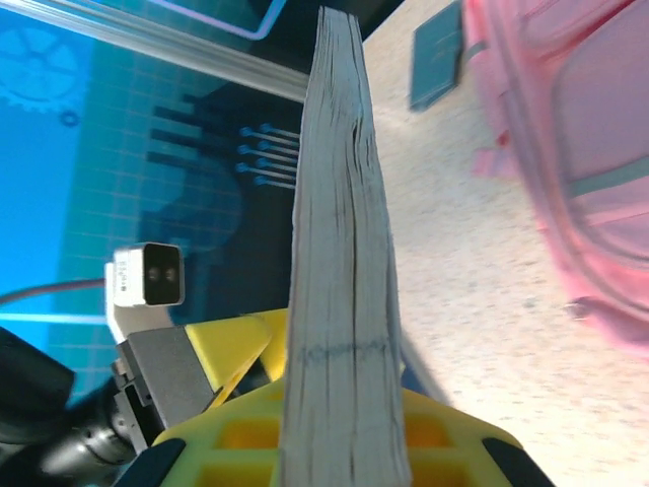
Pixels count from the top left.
How far from the camera would you say pixel [37, 125] is? Reply in plain English.
The depth of pixel [37, 125] is 0.638 m.
Pick the nearer of pixel [64, 159] and pixel [359, 244]. Reply in plain English.
Of the two, pixel [64, 159] and pixel [359, 244], the one nearest the camera is pixel [359, 244].
How far would I have to move to get from pixel [521, 469] to pixel [64, 159] in a straight line? Reply in plain English.
The estimated distance from pixel [64, 159] to pixel [521, 469] is 0.775 m.
From where this photo was taken, how far away is pixel [625, 268]? Reply in plain English.
Pixel [625, 268] is at a depth of 0.192 m.
Of the two, pixel [170, 131] and pixel [328, 209], which is closest to the camera? Reply in plain English.
Of pixel [170, 131] and pixel [328, 209], the camera is closer to pixel [328, 209].
From pixel [625, 268], how far is pixel [328, 209]? Reply in plain English.
distance from pixel [625, 268] to pixel [328, 209] is roughly 0.190 m
Distance of pixel [521, 469] from the lens? Reply in plain English.
In camera coordinates, pixel [521, 469] has a depth of 0.054 m.
